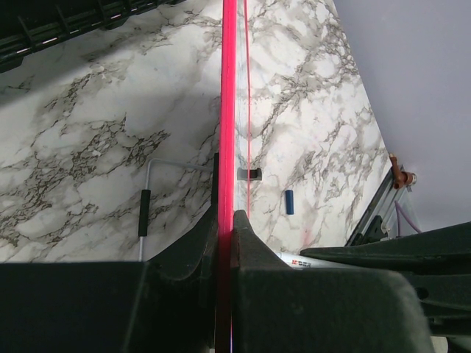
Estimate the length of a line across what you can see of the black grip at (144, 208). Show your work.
Physical size ≈ 5.4 cm
Edges: (142, 236), (146, 189)
Size in pixels = √((146 - 142)² + (236 - 189)²) = 47 px
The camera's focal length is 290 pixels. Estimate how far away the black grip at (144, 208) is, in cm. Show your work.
Distance = focal length × physical size / size in pixels = 290 × 5.4 / 47 = 33.3 cm
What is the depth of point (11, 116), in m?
0.26
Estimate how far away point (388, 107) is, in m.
0.75
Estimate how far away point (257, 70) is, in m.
0.48
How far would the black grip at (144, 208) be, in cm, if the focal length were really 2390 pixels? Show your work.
Distance = focal length × physical size / size in pixels = 2390 × 5.4 / 47 = 274.6 cm
